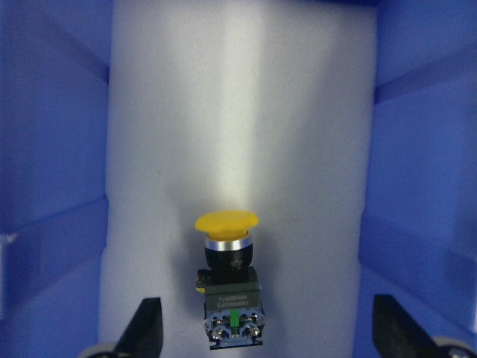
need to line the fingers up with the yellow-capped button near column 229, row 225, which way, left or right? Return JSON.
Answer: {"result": "left"}
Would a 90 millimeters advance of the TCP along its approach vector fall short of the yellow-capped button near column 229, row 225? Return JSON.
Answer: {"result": false}
